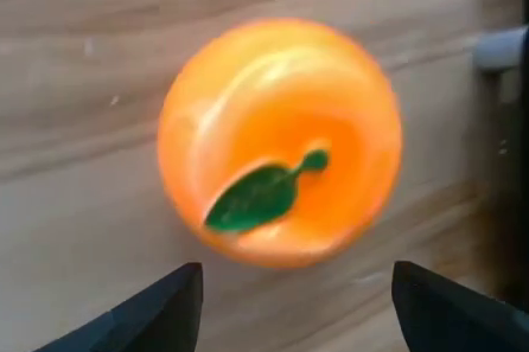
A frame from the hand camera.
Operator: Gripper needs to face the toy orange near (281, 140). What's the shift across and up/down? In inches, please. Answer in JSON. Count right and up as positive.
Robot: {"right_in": -0.3, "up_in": 1.7}
